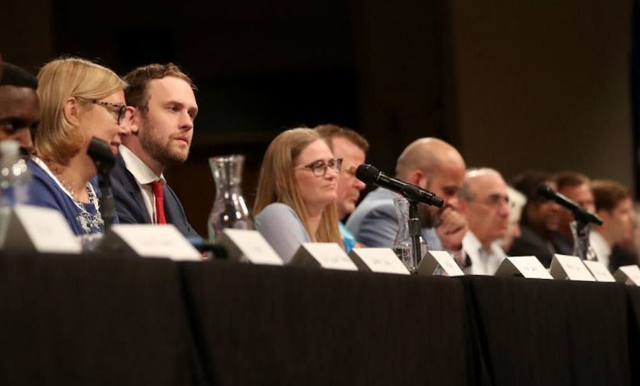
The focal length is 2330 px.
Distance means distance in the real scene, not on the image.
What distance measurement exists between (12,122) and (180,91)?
267 cm

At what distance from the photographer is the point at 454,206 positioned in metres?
9.44

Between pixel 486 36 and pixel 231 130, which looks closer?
pixel 486 36

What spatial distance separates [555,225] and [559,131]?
234 inches

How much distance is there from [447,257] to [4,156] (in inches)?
84.9

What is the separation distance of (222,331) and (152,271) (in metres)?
0.30

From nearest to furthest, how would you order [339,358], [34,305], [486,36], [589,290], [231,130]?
1. [34,305]
2. [339,358]
3. [589,290]
4. [486,36]
5. [231,130]

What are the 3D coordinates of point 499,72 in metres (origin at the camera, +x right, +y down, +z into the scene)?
(1.43, -0.96, 18.54)

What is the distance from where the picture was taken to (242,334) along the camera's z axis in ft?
11.8

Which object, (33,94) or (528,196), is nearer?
(33,94)

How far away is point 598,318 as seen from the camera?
19.9 ft

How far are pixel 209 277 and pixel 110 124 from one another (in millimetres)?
2622

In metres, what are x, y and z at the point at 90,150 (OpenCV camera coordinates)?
(-0.43, -0.08, 4.39)

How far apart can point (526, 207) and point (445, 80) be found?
612 centimetres

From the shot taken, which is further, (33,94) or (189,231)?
(189,231)

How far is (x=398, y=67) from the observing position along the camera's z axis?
19831 millimetres

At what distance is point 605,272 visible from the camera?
694cm

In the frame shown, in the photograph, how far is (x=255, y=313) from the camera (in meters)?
3.65

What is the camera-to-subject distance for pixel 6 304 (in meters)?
2.80

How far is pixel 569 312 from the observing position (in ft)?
18.9

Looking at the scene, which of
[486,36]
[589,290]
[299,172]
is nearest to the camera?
[589,290]

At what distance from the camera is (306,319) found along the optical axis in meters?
3.90

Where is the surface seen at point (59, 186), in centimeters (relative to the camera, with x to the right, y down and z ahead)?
(-65, -2, 578)
